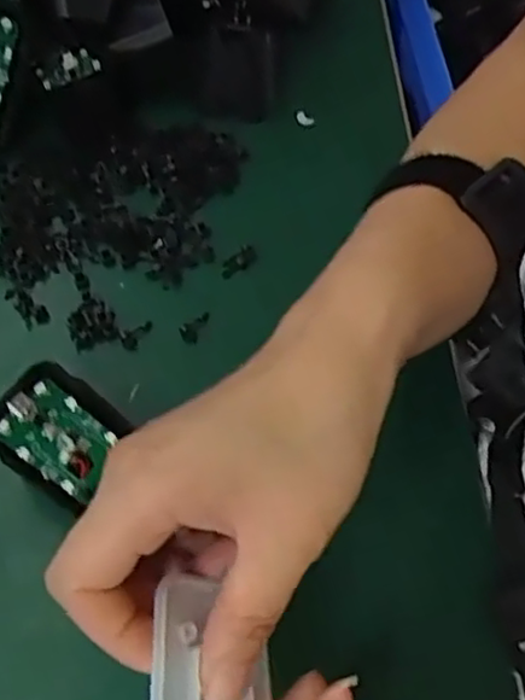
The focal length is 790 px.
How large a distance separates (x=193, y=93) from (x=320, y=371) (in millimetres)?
266

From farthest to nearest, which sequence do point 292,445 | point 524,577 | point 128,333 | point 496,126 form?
point 128,333 → point 496,126 → point 524,577 → point 292,445

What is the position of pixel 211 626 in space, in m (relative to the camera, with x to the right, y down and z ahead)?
(-0.015, 0.082, 0.225)

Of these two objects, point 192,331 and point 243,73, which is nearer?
point 192,331

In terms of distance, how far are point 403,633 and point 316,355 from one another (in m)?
0.141

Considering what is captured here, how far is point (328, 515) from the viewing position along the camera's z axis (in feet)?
0.749

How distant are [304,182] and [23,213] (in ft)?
0.487

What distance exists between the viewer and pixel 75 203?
416mm

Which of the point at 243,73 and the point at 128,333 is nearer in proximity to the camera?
the point at 128,333

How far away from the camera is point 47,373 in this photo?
32.3 cm

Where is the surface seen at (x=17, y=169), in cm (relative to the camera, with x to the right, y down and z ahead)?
(-12.8, -9.3, 42.5)

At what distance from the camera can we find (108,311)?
0.384 meters

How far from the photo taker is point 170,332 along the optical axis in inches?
15.31

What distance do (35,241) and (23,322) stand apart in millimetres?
46

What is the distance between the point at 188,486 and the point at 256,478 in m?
0.019

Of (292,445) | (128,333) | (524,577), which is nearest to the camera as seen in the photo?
(292,445)

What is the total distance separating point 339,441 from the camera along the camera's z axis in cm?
22.7

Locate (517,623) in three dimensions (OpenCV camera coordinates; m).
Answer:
(0.097, 0.104, 0.290)

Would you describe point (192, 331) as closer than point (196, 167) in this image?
Yes

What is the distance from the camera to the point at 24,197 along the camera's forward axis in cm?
41.4

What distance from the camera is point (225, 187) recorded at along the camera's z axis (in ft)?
1.398

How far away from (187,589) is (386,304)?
0.356 ft

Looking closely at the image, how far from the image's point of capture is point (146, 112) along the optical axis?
0.437m
